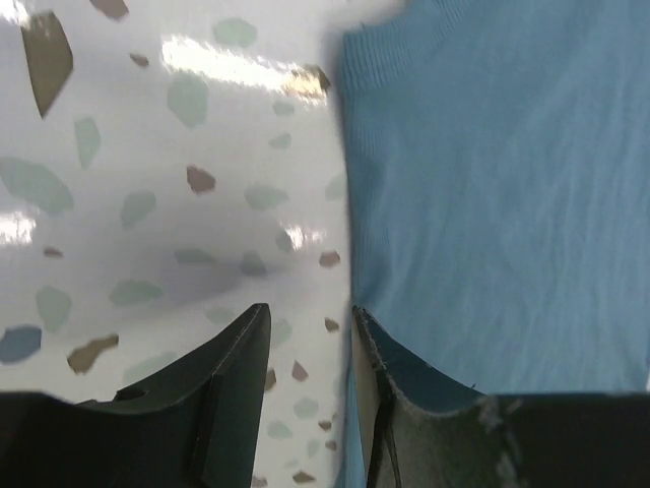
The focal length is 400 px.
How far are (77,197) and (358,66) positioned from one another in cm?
10.7

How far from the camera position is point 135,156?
0.418 feet

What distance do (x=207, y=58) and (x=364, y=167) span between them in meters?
0.073

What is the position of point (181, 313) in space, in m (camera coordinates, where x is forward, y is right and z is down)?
(0.154, -0.059, 0.026)

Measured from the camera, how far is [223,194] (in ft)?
0.475

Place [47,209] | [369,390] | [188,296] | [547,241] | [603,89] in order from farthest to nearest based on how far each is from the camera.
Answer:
1. [547,241]
2. [603,89]
3. [188,296]
4. [47,209]
5. [369,390]

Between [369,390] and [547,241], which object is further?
[547,241]

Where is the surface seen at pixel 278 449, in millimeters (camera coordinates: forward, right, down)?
(207, -28, 107)

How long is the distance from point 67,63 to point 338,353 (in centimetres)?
15.9

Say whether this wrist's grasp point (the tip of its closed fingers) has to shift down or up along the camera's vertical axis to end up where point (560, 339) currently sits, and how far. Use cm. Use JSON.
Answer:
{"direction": "down", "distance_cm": 4.7}

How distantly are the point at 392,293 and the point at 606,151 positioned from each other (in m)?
0.166

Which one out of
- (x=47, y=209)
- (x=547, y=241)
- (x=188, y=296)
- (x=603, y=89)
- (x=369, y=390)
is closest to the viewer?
(x=369, y=390)

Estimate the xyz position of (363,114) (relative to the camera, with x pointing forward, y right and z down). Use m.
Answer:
(0.158, 0.013, -0.053)

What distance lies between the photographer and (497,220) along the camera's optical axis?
0.219 m

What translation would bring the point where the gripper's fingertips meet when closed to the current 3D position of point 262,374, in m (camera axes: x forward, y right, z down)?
(-0.022, -0.014, 0.016)

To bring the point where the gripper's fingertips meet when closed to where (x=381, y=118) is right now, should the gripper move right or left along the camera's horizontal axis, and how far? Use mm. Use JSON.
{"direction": "right", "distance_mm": 29}

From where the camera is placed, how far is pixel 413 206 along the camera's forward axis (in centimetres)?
18.8

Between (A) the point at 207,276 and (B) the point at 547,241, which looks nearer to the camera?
(A) the point at 207,276

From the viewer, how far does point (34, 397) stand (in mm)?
33

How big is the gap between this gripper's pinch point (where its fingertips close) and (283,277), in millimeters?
27

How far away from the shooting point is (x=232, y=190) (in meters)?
0.146

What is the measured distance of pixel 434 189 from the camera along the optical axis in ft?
0.623

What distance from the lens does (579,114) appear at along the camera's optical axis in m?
0.218

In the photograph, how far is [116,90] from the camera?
0.118 m

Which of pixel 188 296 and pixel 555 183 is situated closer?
pixel 188 296

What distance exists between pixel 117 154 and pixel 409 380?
0.363ft

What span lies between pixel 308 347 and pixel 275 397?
1.18 inches
